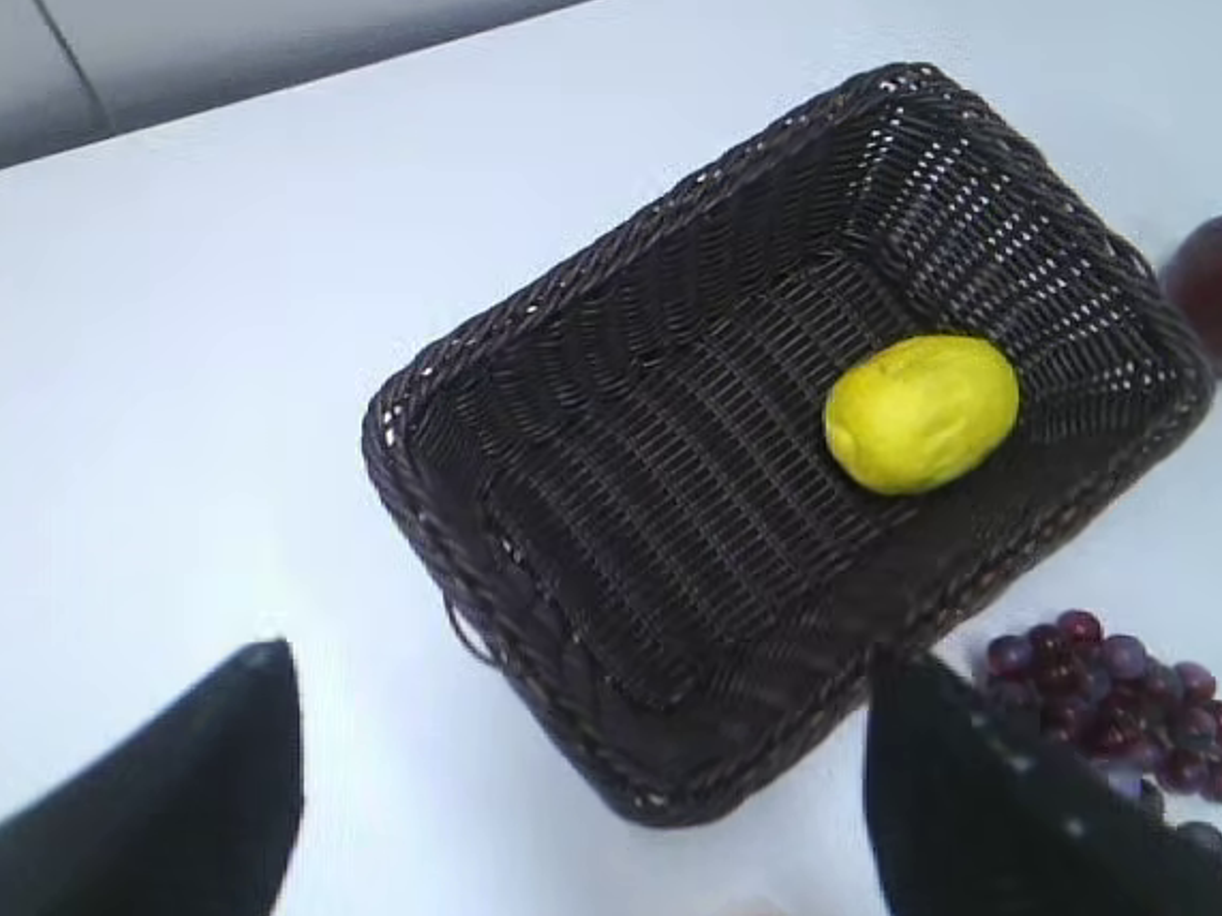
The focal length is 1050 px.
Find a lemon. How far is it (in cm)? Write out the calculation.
Position in the image: (923, 411)
Edges: (836, 458), (1011, 365)
Apparent size = √((1011 - 836)² + (458 - 365)²) = 198 px
Physical size ≈ 8.9 cm
Distance = focal length · physical size / apparent size = 1050 · 8.9 / 198 = 47.2 cm
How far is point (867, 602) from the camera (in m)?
0.43
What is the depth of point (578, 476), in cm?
49.3
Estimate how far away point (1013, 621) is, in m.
0.48
